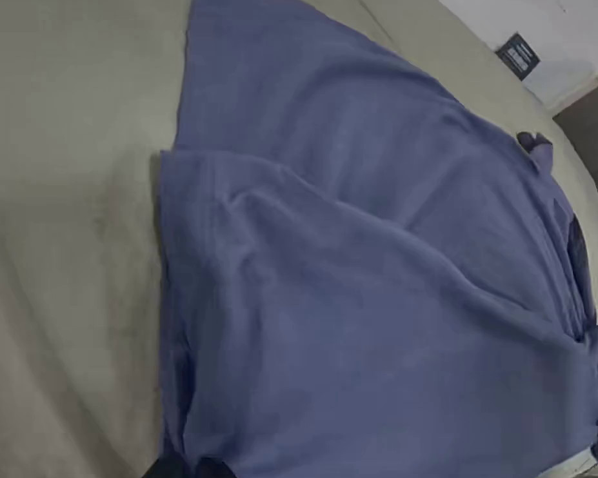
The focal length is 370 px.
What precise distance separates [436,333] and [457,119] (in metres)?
0.19

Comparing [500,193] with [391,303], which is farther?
[500,193]

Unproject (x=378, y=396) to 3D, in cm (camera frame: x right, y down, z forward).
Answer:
(4.5, 7.8, 17.8)

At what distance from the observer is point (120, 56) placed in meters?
0.16

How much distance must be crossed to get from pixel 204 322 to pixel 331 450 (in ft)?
0.28

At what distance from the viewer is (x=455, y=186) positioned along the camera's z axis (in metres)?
0.27

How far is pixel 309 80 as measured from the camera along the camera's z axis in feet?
0.74

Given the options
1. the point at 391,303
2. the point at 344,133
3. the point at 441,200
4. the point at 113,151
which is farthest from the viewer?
the point at 441,200

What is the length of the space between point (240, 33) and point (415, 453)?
269 mm

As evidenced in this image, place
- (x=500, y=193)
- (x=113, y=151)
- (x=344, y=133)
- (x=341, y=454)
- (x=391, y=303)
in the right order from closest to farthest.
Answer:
(x=113, y=151), (x=341, y=454), (x=391, y=303), (x=344, y=133), (x=500, y=193)

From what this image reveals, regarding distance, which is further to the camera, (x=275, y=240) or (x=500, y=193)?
(x=500, y=193)

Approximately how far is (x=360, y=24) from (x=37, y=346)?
38.9 centimetres

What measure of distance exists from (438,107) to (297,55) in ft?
0.44

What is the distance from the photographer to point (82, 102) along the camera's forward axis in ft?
0.44

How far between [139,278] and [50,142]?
0.218ft

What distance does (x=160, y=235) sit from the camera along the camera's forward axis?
0.14 m

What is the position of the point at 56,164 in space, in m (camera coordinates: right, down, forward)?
(-0.088, -0.032, 0.116)

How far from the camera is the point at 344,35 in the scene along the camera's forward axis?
0.27 meters

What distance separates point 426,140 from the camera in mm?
269

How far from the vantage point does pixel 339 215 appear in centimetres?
18.7

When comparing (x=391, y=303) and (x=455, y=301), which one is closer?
(x=391, y=303)

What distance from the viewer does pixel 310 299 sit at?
0.560 feet

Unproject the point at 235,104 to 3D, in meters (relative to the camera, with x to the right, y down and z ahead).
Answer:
(-0.030, -0.073, 0.188)
